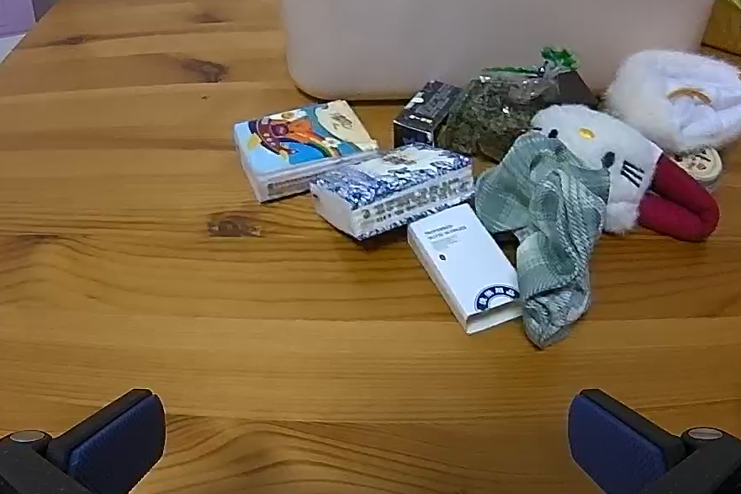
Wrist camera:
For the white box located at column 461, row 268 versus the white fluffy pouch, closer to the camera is the white box.
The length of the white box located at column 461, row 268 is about 5.9 cm.
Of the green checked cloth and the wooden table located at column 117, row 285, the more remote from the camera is the wooden table.
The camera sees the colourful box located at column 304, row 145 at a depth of 31.3 cm.
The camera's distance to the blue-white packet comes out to 27.4 cm.
